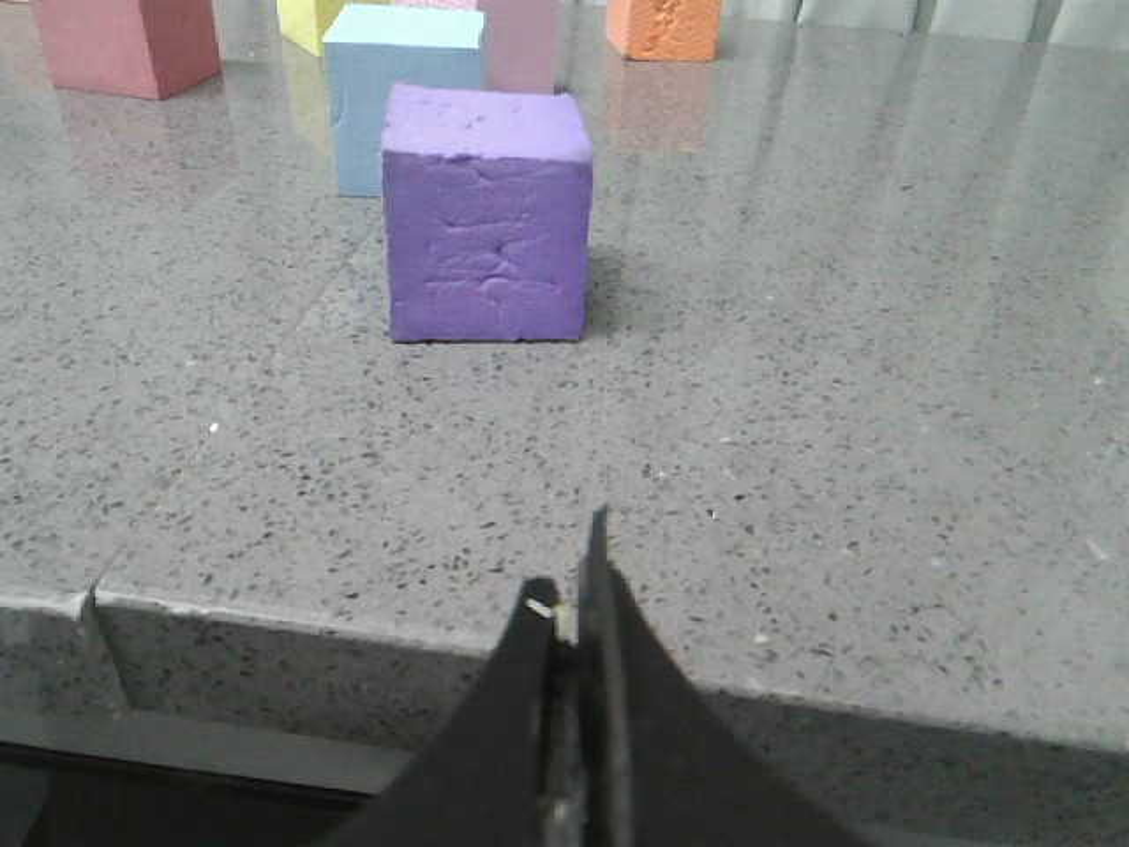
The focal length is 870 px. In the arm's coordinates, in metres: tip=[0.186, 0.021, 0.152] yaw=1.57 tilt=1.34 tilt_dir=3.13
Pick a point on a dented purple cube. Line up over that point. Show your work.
Dented purple cube: pixel (491, 216)
Where the gripper would land: (581, 641)
Gap right in the image ≈ -0.021 m
Gap up in the image ≈ 0.153 m
Image right, in the arm's axes = (cos(yaw), sin(yaw)) = (cos(1.57), sin(1.57)) = (0.001, 1.000)
Image up, in the arm's axes = (-sin(yaw), cos(yaw)) = (-1.000, 0.001)
Move = gap right × image right + gap up × image up = -0.021 × (0.001, 1.000) + 0.153 × (-1.000, 0.001) = (-0.153, -0.021) m
New position = tip + move = (0.186, 0.021) + (-0.153, -0.021) = (0.033, 0.000) m
Distance to move = √((-0.153)² + (-0.021)²) = 0.154 m
Lined up before the move (within 0.02 m)? 0.154 ≥ 0.02, so no
